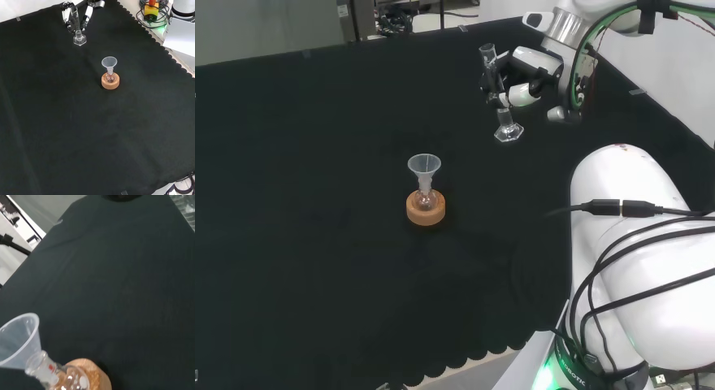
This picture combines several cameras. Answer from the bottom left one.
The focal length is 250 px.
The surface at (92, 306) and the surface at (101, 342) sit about 9 centimeters from each other.
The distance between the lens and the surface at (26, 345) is 22 centimeters.
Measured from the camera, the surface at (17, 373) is 42 centimeters away.
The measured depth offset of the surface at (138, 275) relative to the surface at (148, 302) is 6 centimeters.
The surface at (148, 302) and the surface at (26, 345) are 20 centimeters apart.
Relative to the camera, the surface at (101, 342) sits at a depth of 36 centimeters.
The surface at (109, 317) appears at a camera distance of 39 centimeters.
